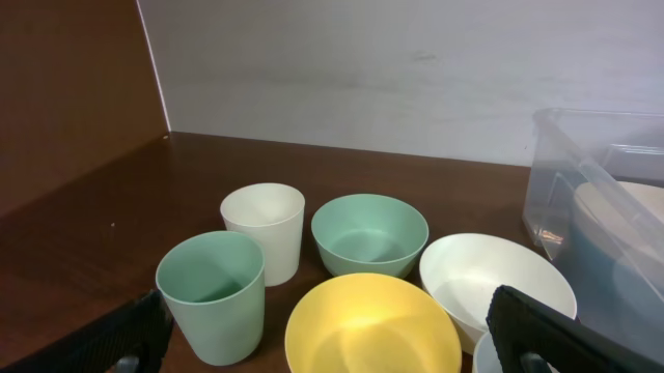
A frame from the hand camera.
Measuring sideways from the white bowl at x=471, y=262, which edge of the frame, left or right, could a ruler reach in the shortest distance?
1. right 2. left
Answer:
1
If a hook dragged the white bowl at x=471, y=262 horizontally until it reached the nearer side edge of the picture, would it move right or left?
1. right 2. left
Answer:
1
